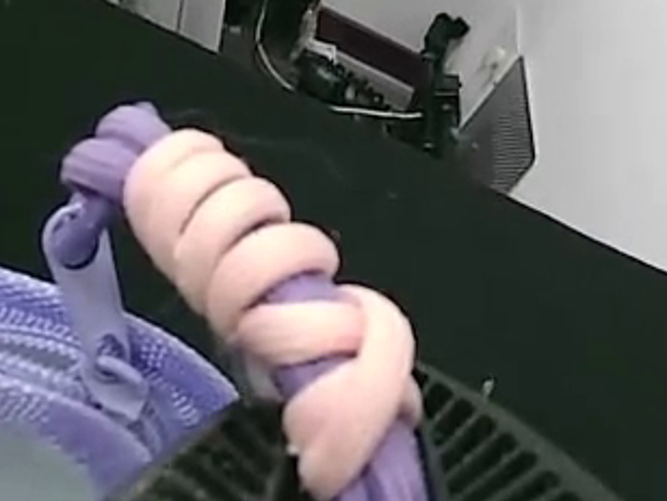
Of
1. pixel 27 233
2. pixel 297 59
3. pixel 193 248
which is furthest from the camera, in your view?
pixel 297 59

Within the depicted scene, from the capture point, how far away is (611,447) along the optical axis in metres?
0.526

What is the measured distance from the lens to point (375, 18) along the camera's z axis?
6.578 feet

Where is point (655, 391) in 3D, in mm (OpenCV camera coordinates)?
(191, 84, 572)

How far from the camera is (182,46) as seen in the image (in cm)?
57.0

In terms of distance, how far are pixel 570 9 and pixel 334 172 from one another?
1054mm

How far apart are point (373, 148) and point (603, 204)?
2.266 feet

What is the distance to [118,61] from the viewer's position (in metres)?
0.538

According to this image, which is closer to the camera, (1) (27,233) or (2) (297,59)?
(1) (27,233)

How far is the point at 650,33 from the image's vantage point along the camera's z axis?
123.2 cm

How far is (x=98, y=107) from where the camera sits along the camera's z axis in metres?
0.510

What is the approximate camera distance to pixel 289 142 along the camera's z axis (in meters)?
0.559

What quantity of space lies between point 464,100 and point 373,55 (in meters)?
0.259

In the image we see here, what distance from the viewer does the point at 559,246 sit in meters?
0.613

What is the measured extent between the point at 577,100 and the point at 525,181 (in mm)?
145

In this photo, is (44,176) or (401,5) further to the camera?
(401,5)

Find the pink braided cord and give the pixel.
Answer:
(260, 276)

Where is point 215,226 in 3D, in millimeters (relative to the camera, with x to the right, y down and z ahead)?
(-14, -3, 118)
